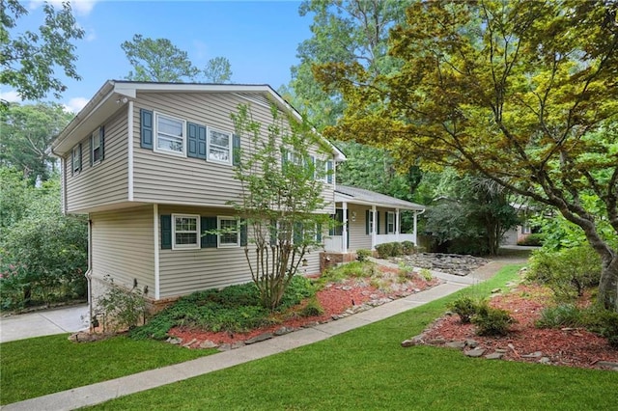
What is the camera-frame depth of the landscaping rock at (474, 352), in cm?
522.3
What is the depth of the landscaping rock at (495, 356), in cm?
506.2
